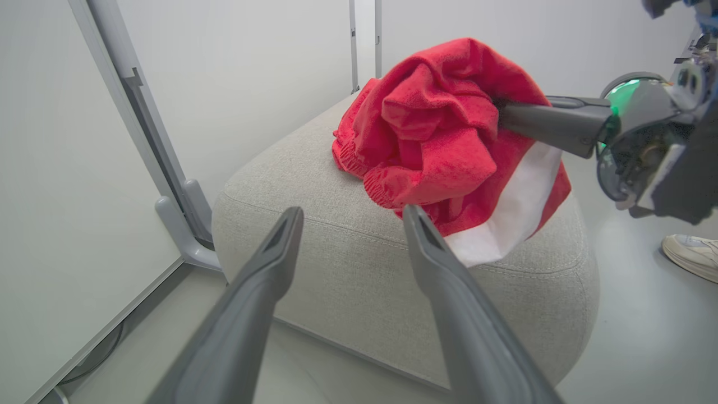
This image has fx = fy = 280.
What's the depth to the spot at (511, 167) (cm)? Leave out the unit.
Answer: 17.1
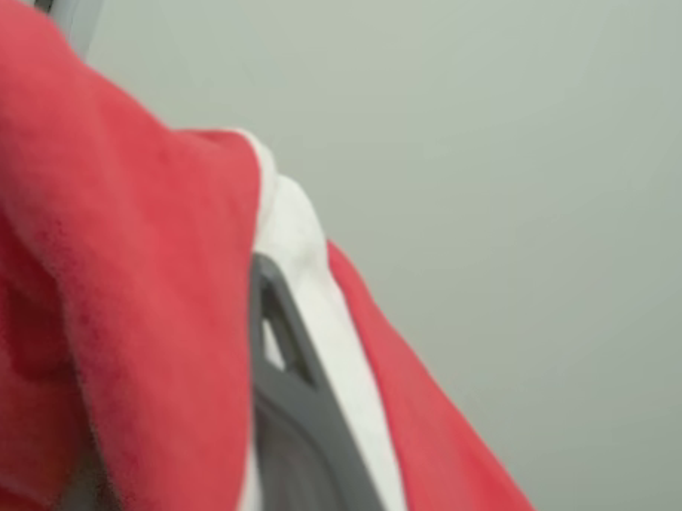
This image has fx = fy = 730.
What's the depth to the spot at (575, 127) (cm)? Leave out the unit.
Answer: 79.2
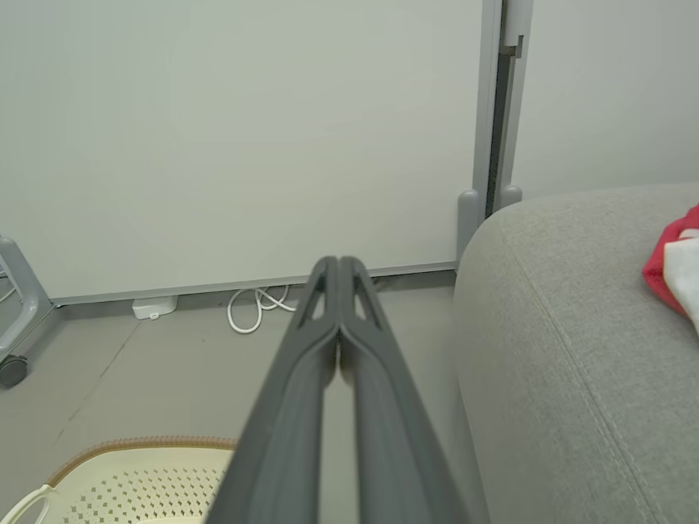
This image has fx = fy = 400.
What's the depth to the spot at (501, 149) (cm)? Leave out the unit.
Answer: 71.2
